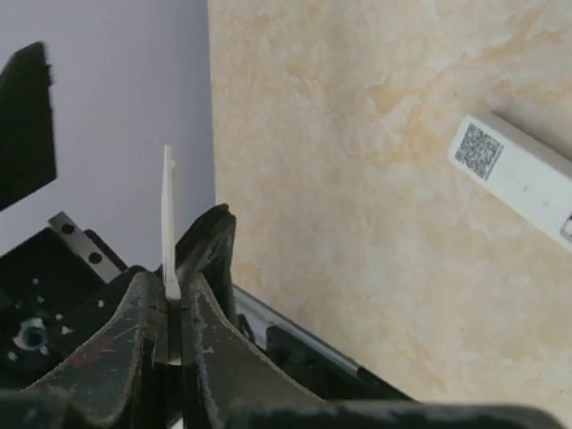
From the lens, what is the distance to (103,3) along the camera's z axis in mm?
692

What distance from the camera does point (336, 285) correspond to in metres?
0.55

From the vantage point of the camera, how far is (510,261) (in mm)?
390

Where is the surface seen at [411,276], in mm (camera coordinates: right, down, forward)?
(96, 49, 467)

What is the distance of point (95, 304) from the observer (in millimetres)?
220

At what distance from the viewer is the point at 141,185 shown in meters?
0.76

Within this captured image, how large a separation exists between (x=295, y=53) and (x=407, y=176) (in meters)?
0.18

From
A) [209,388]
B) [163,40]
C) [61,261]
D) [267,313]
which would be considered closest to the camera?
[209,388]

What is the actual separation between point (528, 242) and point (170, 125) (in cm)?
52.0

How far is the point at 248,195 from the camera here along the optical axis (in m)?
0.68

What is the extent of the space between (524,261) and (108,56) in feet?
1.81

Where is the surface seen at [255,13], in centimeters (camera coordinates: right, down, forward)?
(-3.4, -21.9, 61.2)

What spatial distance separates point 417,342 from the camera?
47.2 cm

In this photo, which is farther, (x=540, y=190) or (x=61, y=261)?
(x=540, y=190)

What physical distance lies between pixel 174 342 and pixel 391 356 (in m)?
0.42

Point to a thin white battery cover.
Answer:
(169, 215)

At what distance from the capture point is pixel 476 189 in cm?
40.4

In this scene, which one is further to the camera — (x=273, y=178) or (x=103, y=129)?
(x=103, y=129)
